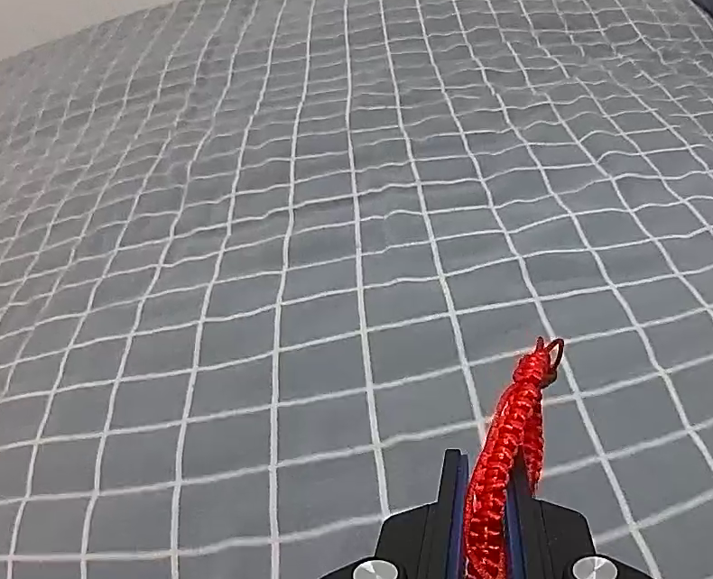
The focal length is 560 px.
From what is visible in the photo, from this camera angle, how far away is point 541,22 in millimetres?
657

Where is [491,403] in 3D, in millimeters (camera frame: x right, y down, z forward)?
(64, 54, 254)

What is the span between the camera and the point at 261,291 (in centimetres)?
34.8

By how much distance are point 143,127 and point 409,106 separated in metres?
0.308

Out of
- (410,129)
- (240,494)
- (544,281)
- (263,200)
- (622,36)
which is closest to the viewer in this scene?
(240,494)

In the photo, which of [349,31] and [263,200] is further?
[349,31]

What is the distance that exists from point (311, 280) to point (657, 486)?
0.231 m

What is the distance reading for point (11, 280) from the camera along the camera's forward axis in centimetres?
42.2

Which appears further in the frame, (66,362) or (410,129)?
(410,129)

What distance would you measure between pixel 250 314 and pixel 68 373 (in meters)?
0.128

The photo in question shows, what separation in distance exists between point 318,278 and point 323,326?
0.044m

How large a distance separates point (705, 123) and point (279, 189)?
0.408 m

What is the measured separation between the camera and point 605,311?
0.947 ft

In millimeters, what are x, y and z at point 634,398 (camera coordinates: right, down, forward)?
(134, 52, 240)

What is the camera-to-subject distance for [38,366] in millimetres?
329

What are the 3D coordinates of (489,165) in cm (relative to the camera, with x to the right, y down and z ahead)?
(10.4, -10.1, 42.9)

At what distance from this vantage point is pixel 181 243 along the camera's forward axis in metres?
0.406

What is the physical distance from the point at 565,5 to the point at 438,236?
53.6 centimetres

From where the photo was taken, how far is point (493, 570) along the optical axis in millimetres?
83

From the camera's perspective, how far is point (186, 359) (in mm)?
312

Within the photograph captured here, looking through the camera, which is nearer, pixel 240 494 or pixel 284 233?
pixel 240 494

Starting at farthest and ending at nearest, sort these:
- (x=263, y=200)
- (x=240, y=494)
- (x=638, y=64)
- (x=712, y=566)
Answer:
(x=638, y=64)
(x=263, y=200)
(x=240, y=494)
(x=712, y=566)

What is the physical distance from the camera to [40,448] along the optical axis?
275 millimetres
